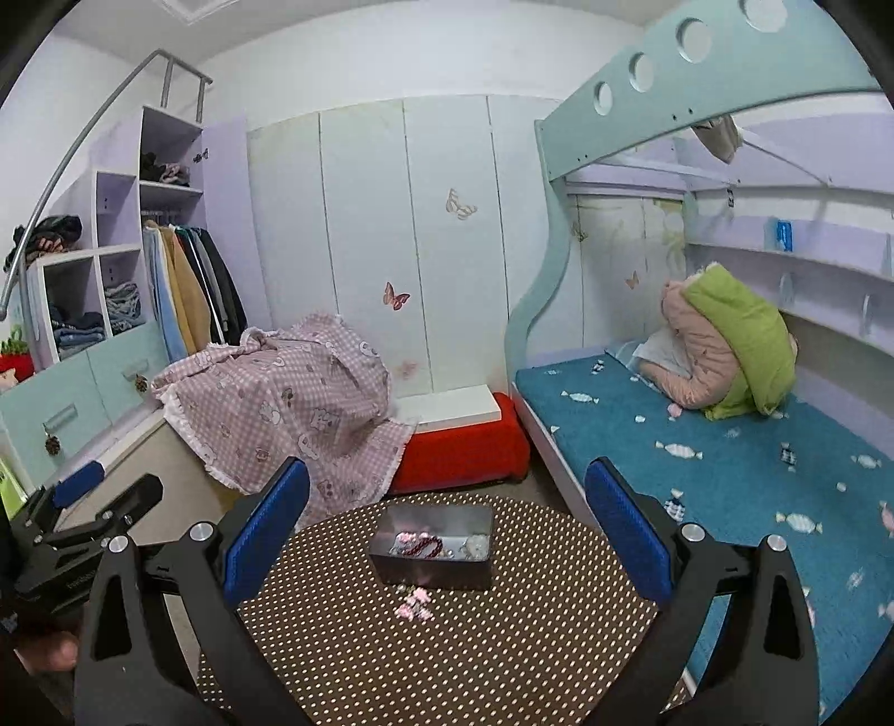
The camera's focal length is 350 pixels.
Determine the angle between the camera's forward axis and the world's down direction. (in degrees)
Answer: 71°
